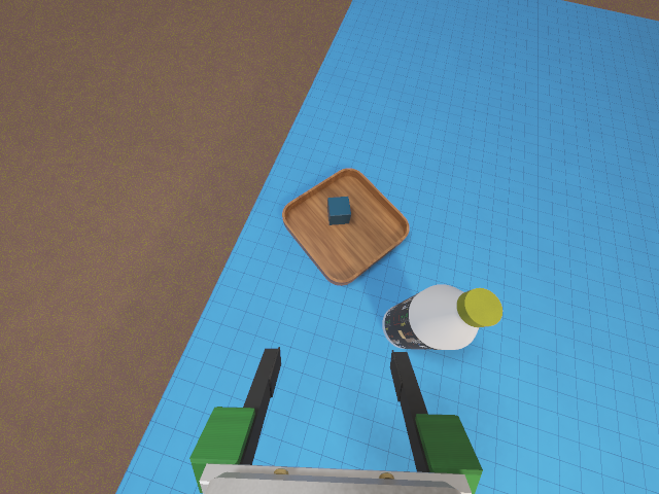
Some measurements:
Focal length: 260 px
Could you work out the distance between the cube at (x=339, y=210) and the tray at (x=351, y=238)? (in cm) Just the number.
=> 5.4
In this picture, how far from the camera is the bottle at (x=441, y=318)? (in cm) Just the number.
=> 23.2
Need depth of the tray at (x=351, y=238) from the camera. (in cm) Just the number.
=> 44.0
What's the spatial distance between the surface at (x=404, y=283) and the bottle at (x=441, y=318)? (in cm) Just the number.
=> 18.7
